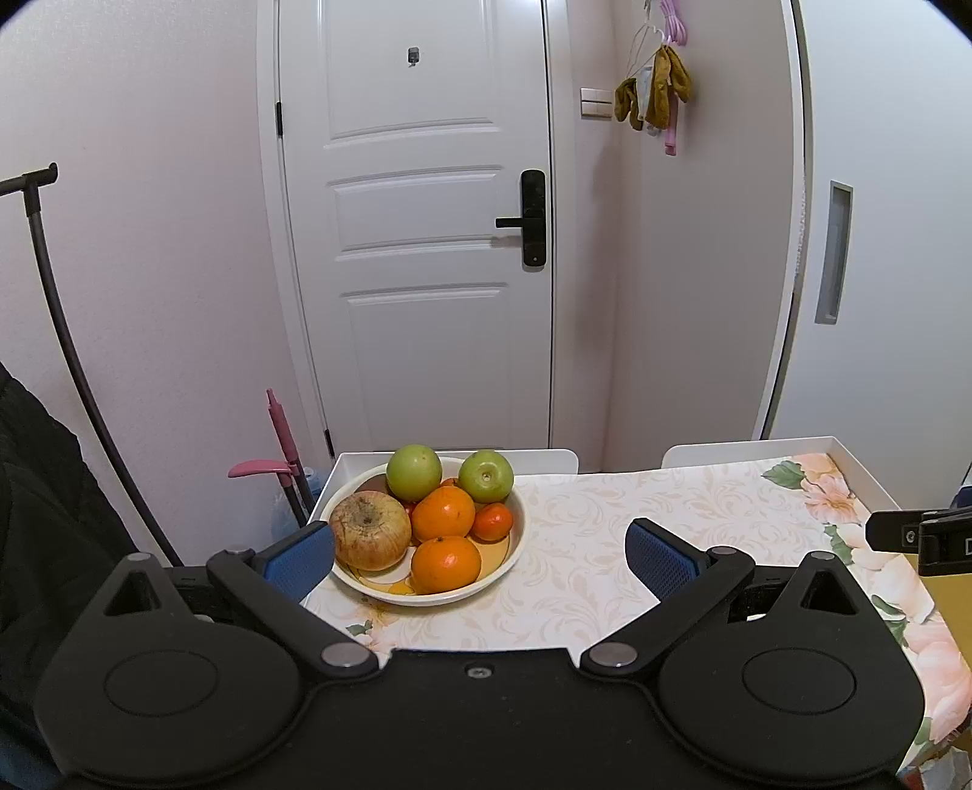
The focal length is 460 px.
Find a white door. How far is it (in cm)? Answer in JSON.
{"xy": [420, 243], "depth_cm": 120.8}
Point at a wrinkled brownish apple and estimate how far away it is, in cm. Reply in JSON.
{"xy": [371, 530], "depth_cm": 36.2}
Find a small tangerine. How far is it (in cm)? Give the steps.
Pixel: (491, 521)
Endpoints: (487, 542), (499, 503)
Size in the image = sqrt((499 - 487)**2 + (542 - 503)**2) = 41 px
True size ~ 3.9 cm
Depth = focal length * true size / size in the image = 460 * 3.9 / 41 = 43.8 cm
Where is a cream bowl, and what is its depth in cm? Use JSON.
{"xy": [513, 550], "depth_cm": 39.1}
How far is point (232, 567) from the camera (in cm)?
8.4
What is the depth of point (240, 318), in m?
1.038
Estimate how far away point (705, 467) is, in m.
0.506
